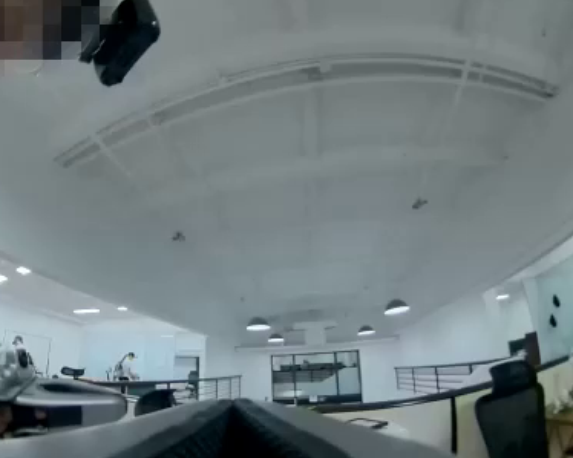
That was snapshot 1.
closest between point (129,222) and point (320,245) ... Point (129,222)
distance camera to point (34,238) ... 1.52 metres
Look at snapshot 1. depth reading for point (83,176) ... 2.23 metres
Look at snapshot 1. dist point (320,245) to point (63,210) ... 3.92 metres
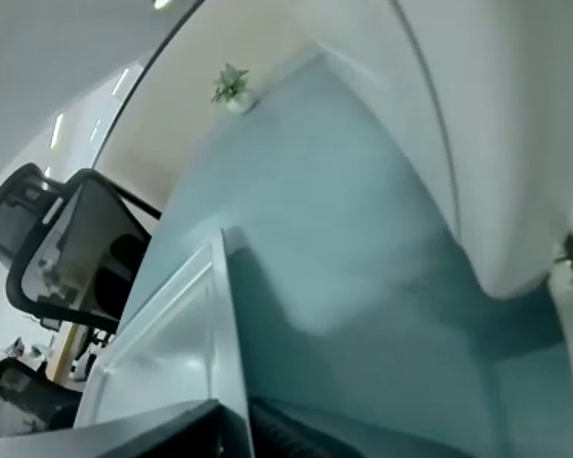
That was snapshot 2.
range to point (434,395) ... 0.06 metres
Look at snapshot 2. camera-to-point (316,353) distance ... 0.10 metres
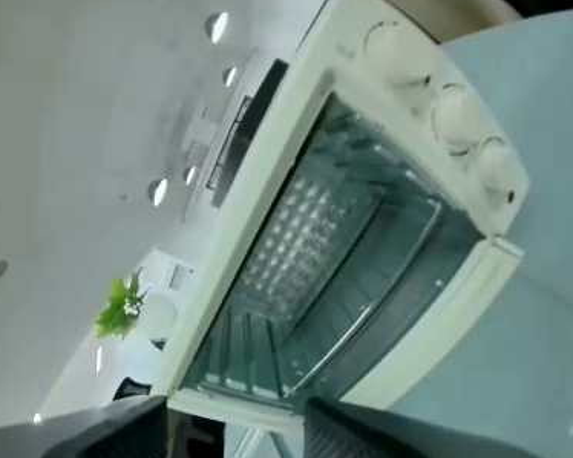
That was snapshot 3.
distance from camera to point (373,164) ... 0.26 metres
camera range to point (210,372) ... 0.25 metres
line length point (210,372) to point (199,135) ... 6.57 metres
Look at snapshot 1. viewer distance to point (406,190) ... 3.44 metres
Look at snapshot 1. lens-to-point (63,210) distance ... 1.91 metres
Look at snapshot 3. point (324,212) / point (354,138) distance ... 0.23 metres
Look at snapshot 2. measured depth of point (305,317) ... 0.12 metres
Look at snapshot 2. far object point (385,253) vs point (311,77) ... Point (311,77)
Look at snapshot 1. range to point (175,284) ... 3.68 metres
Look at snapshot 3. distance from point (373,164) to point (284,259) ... 0.25 metres
